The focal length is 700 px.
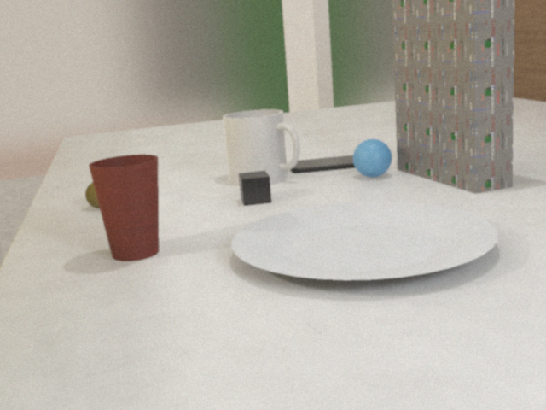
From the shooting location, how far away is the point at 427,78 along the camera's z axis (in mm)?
968

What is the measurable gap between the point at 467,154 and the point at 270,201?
263mm

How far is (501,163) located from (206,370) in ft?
1.861

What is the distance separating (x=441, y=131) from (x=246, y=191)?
0.277 meters

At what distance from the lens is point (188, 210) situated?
93.7 cm

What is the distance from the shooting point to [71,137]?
1.748 meters

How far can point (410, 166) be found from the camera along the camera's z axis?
41.16 inches

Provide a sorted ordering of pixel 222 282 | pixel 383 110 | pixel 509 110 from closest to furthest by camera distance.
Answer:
pixel 222 282 < pixel 509 110 < pixel 383 110

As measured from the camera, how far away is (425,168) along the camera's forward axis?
101.0cm

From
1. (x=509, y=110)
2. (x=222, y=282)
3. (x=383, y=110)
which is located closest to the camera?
(x=222, y=282)

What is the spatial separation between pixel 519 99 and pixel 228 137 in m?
1.003

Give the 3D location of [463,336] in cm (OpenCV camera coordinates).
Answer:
(13.8, 9.6, 51.6)

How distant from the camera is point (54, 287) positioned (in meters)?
0.680

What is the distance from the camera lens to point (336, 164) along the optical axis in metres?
1.120

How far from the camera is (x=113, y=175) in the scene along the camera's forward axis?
70.9 cm

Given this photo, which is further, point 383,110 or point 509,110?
point 383,110

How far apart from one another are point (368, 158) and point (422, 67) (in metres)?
0.145

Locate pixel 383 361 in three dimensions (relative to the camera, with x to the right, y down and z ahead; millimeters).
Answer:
(76, 108, 487)

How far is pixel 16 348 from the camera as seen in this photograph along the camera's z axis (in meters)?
0.547

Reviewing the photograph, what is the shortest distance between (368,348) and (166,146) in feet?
3.449

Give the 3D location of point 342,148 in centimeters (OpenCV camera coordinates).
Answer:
(12.9, -10.5, 130.4)

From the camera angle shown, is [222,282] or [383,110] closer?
[222,282]
